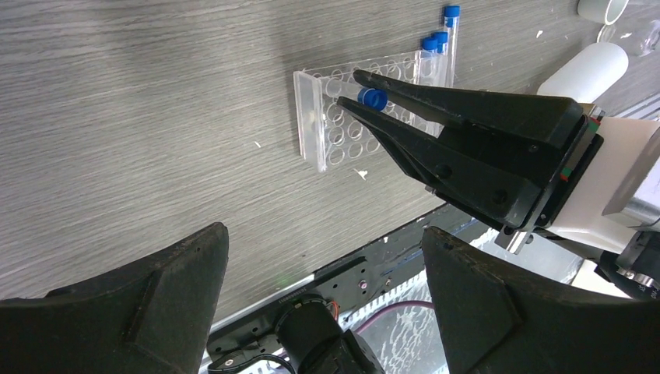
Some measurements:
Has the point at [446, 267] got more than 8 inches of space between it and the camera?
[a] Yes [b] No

[b] No

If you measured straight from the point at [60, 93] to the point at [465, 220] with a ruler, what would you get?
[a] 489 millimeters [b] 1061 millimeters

[a] 489 millimeters

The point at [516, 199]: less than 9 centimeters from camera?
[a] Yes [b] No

[b] No

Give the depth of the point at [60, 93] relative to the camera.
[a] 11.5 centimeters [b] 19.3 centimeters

[b] 19.3 centimeters

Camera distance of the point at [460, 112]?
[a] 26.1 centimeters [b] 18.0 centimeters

[b] 18.0 centimeters

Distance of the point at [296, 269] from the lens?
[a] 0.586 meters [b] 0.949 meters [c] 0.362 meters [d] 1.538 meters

[c] 0.362 meters

